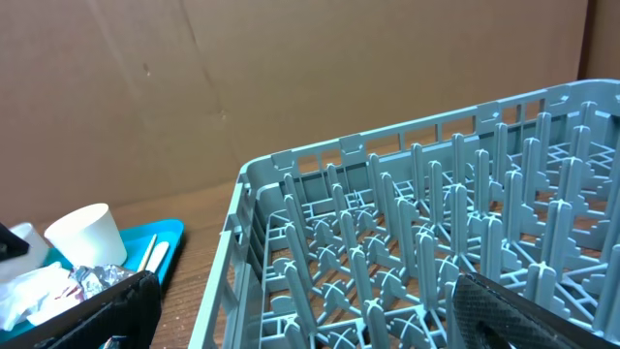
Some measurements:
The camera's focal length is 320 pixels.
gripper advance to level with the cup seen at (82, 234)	9.7 inches.
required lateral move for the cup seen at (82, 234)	Left.
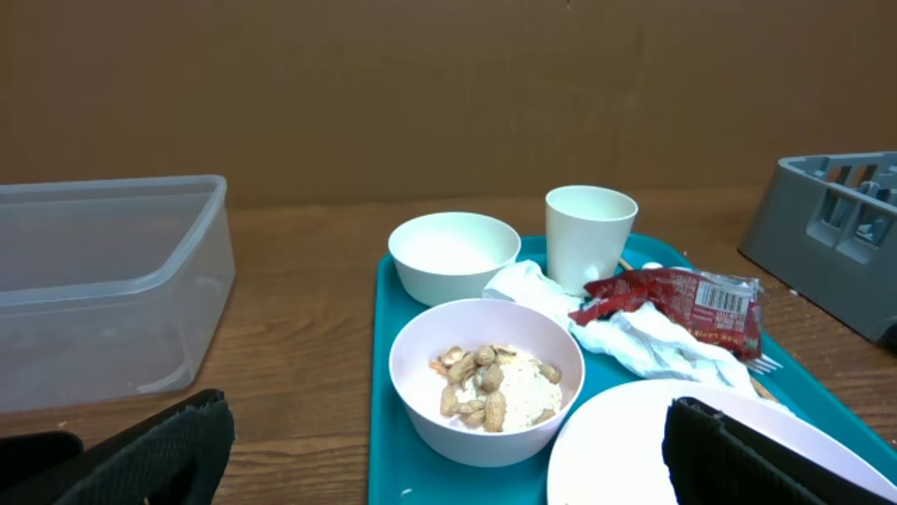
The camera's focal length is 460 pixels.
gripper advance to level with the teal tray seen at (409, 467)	4.5 inches.
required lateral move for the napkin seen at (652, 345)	Right.
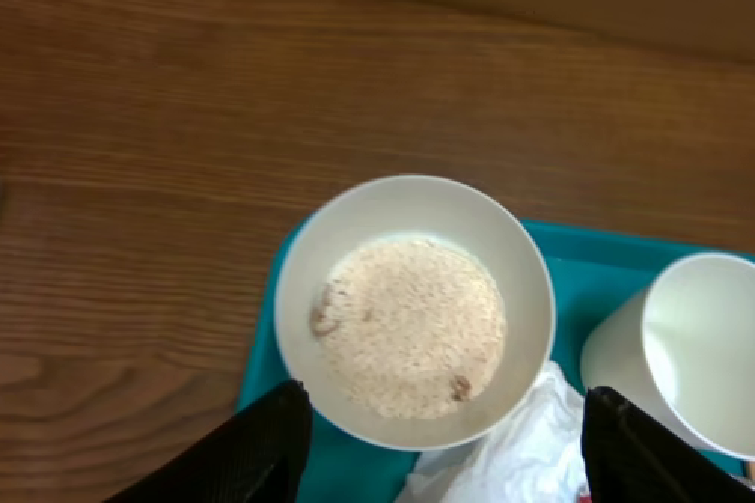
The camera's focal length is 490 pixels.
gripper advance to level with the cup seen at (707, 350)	4.3 inches.
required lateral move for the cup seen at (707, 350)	Right.
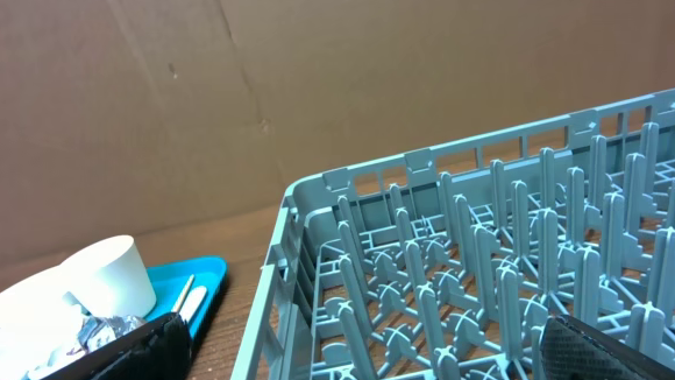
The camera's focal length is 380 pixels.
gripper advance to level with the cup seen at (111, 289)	9.9 inches.
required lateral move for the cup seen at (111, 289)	Left.
